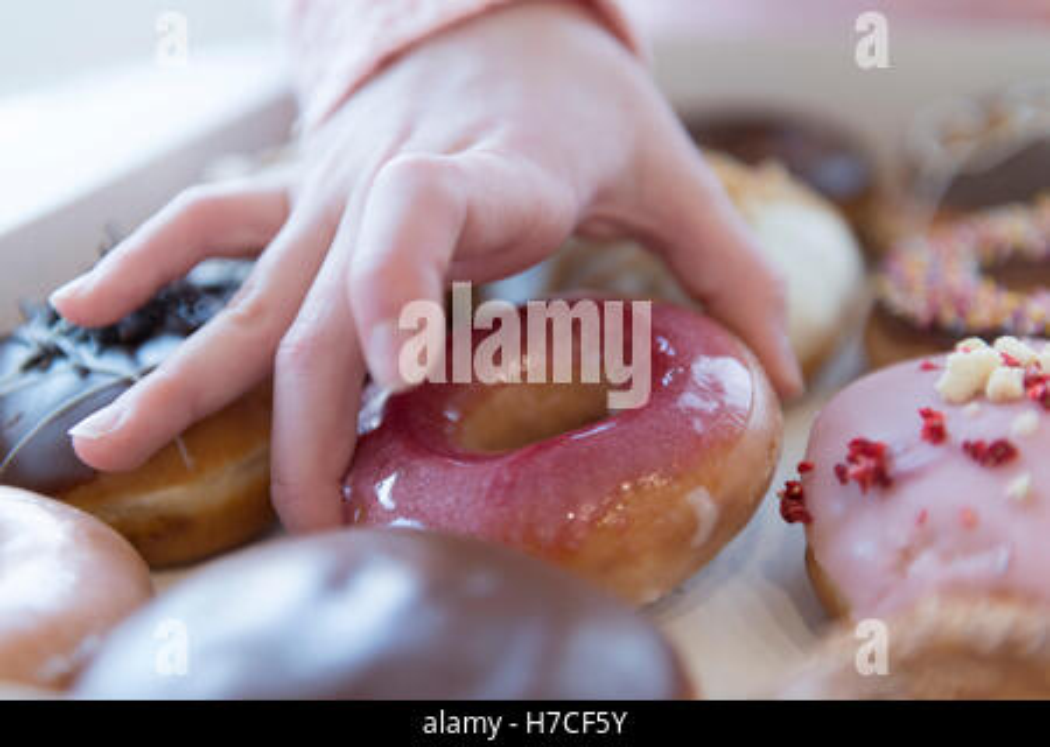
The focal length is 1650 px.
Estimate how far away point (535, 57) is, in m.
0.357
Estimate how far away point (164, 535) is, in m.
0.335
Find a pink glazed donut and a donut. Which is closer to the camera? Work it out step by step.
Pink glazed donut: pixel (584, 458), depth ≈ 30.4 cm
Donut: pixel (388, 629), depth ≈ 25.2 cm
Comparison: 25.2 < 30.4
Closer to the camera: donut
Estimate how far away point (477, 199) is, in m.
0.300
